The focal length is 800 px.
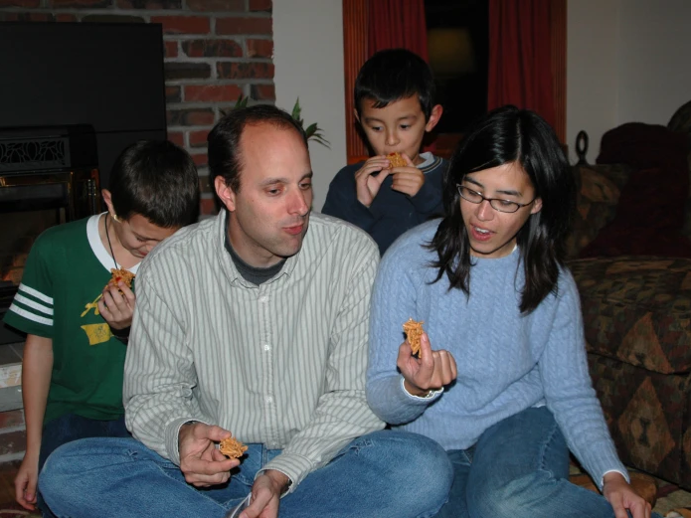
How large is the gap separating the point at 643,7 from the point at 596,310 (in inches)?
105

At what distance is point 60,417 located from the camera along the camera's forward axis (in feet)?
6.73

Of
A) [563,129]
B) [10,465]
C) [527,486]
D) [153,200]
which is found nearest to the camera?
[527,486]

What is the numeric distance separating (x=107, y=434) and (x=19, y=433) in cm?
79

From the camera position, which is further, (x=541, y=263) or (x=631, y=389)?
(x=631, y=389)

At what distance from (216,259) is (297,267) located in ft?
0.59

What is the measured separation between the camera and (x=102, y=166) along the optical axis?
9.60 ft

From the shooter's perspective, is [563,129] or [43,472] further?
[563,129]

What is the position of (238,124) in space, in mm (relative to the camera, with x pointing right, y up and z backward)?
(-237, 296, -1772)

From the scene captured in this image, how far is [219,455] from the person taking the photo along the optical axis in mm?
1519

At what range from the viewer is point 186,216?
80.6 inches

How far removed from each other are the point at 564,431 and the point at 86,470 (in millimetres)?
1007

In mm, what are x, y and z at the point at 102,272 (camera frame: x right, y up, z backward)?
(-623, -36, -2072)

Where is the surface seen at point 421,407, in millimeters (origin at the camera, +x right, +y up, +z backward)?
(152, -299, -1616)

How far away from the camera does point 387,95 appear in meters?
2.36

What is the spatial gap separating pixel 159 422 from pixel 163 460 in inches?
3.7

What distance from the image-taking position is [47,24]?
2763 millimetres

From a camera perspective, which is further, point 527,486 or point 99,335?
point 99,335

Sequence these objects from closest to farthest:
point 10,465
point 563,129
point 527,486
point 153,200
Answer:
point 527,486 → point 153,200 → point 10,465 → point 563,129

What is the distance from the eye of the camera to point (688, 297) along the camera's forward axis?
2.25m

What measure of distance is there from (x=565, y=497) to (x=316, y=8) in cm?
275

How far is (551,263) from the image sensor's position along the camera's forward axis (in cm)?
177

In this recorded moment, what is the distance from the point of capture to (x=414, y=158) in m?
2.40
